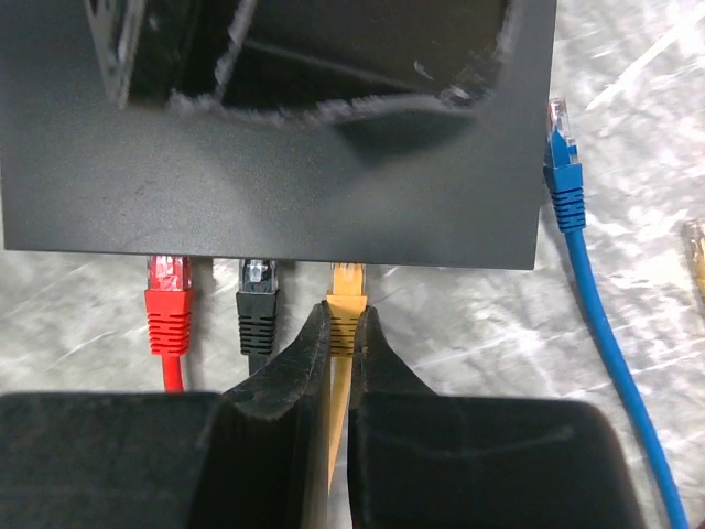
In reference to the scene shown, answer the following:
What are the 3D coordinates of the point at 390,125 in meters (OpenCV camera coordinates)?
(0.009, -0.040, 0.125)

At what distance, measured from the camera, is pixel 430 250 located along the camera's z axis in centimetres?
13.1

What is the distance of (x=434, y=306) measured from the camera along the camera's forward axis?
0.521ft

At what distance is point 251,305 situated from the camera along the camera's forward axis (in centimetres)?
14.2

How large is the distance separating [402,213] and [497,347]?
69 mm

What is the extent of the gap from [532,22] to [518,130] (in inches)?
1.26

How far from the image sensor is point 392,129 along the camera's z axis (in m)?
0.125

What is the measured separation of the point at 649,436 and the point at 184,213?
0.399 ft

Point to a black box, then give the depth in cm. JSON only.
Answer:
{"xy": [275, 165], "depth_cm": 12.5}

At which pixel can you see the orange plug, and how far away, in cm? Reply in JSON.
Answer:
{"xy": [347, 289], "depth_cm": 14.2}

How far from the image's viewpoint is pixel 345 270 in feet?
0.463

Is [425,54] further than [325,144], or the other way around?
[325,144]

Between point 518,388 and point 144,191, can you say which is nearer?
point 144,191

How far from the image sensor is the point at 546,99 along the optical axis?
0.129m

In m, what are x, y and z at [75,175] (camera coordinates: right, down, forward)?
(-0.081, -0.025, 0.122)

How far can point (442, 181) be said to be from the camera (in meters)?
0.127

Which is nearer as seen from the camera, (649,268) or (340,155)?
(340,155)

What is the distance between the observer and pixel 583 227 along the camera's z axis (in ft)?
0.485

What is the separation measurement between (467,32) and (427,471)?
0.077 meters
